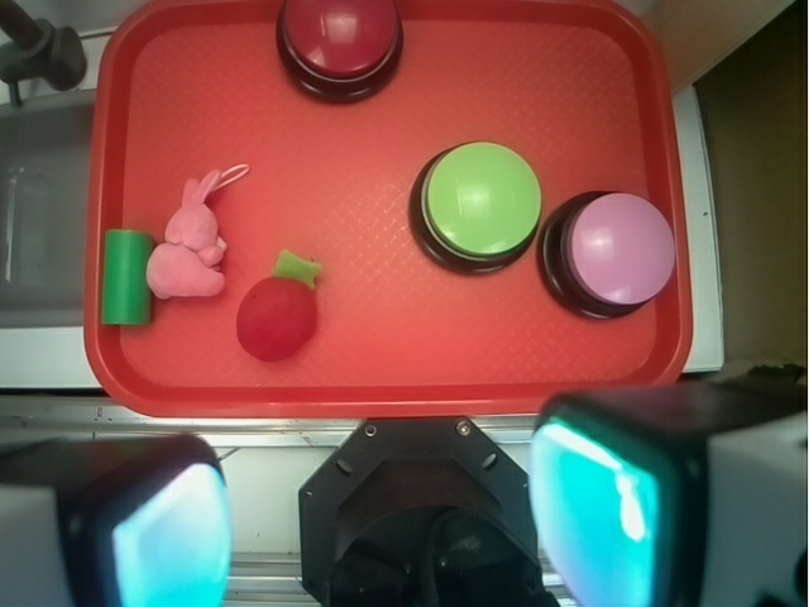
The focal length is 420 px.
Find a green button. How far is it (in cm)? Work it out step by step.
Position in the image: (484, 196)
Edges: (426, 199), (540, 199)
Size in pixels = 540 - 426 = 114 px
True size ≈ 7.3 cm
Distance = focal length × true size / size in pixels = 420 × 7.3 / 114 = 26.9 cm
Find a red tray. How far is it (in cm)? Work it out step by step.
Position in the image: (558, 81)
Edges: (90, 208), (681, 208)
Size in pixels = 681 - 90 = 591 px
True size ≈ 40.5 cm
Distance = focal length × true size / size in pixels = 420 × 40.5 / 591 = 28.8 cm
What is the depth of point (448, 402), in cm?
27.0
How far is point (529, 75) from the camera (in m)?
0.295
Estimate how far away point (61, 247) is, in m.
0.283
